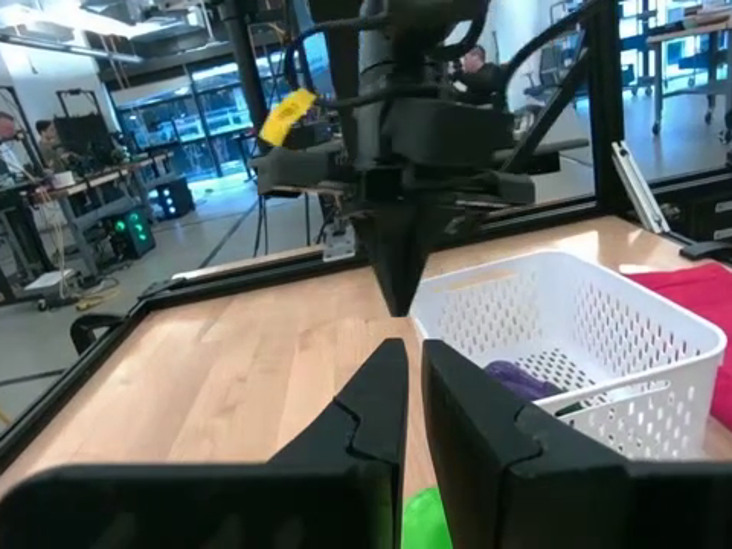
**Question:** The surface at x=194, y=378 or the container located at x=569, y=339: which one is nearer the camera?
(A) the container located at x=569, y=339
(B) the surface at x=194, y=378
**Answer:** A

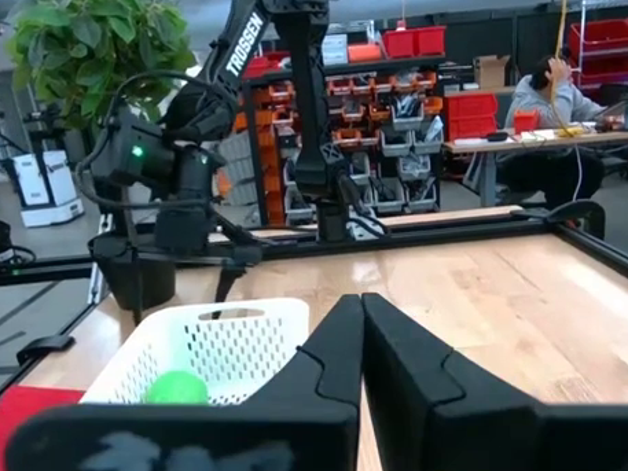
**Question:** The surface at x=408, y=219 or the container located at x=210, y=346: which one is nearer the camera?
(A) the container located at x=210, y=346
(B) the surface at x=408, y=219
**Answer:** A

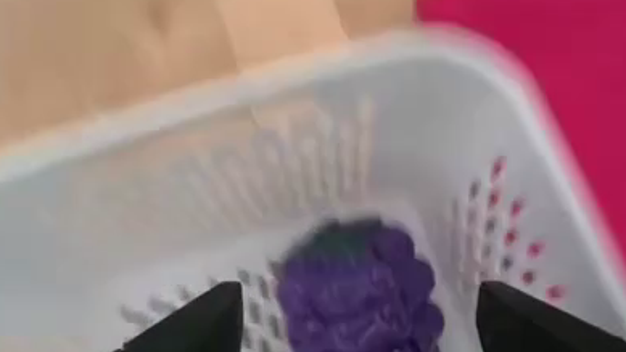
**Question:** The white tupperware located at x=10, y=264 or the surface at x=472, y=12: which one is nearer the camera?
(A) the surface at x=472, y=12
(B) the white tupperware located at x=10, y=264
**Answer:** B

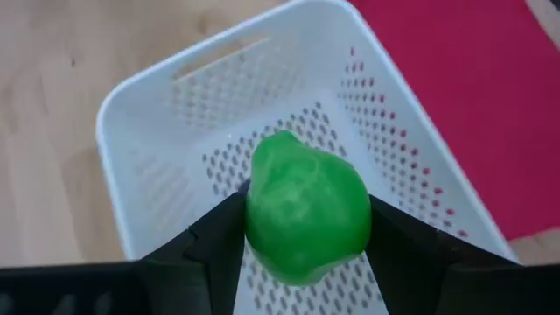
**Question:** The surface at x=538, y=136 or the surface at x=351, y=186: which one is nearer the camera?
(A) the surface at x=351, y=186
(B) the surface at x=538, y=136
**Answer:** A

